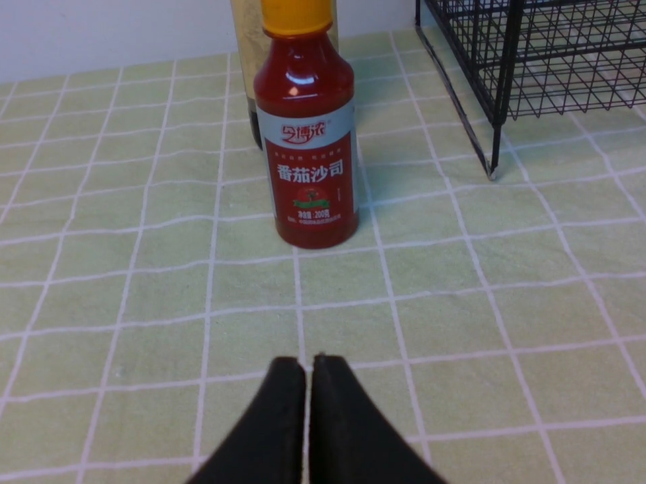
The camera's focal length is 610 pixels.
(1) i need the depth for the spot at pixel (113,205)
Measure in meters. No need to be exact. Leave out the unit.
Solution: 0.39
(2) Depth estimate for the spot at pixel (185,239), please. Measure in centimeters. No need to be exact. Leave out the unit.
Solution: 36
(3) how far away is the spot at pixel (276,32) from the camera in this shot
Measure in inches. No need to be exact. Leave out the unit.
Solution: 11
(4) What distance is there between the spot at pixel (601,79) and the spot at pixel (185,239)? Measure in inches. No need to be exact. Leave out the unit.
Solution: 13
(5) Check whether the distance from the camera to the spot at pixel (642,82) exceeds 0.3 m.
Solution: yes
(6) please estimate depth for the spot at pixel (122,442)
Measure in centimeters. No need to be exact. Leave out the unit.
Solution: 26
